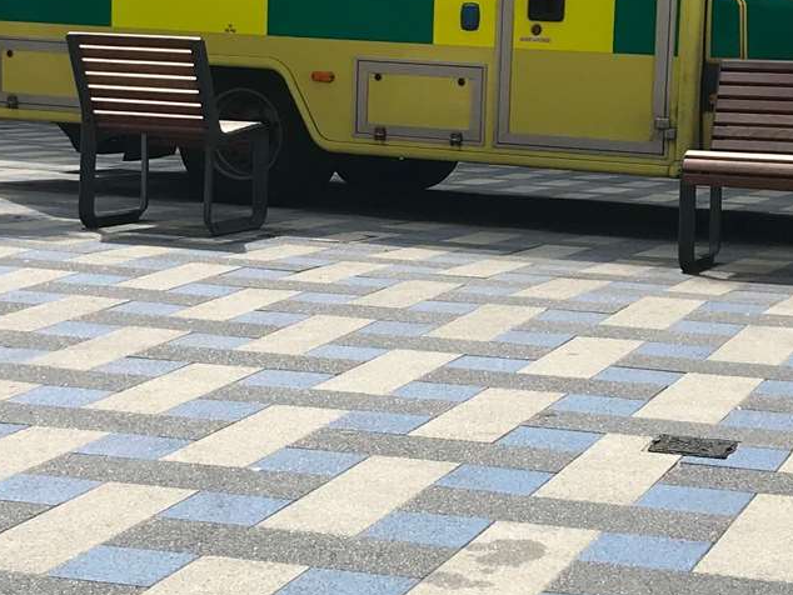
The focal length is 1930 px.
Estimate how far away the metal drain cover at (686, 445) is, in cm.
494.5
